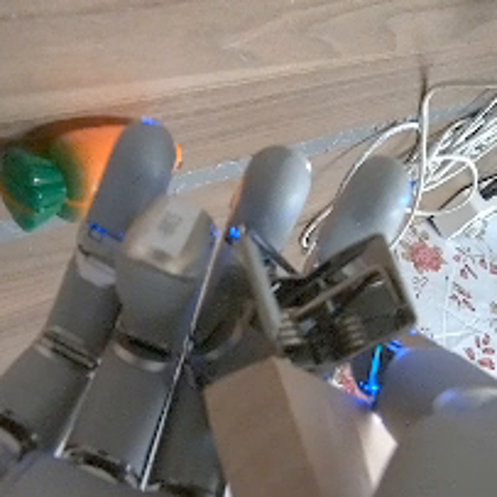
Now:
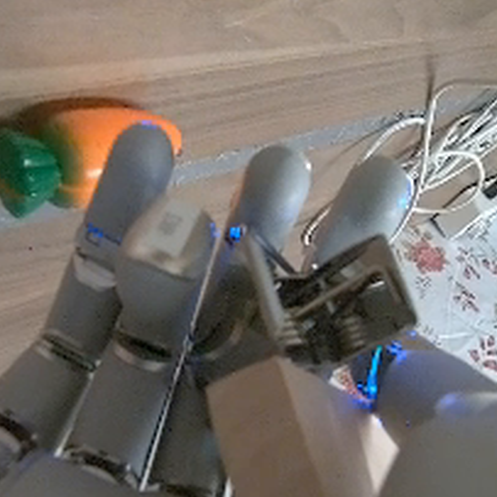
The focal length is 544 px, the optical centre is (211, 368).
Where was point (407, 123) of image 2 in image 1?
[401, 128]
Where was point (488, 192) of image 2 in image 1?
[485, 192]
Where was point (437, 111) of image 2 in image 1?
[430, 117]
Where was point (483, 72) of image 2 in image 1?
[478, 76]
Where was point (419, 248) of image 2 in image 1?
[417, 248]
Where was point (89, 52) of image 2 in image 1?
[94, 76]
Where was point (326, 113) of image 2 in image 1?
[321, 123]
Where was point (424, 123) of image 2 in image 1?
[418, 128]
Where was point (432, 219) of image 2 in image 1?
[429, 219]
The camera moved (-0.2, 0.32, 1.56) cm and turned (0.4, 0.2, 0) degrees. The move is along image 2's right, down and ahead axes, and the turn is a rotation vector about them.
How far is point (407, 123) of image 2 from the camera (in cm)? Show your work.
Match in image 1: (401, 128)
Lens distortion: small, but non-square pixels can throw off triangulation
Depth: about 47.1 cm
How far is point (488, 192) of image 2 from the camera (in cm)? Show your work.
Match in image 1: (485, 192)
Lens distortion: small, but non-square pixels can throw off triangulation
Depth: about 85.4 cm
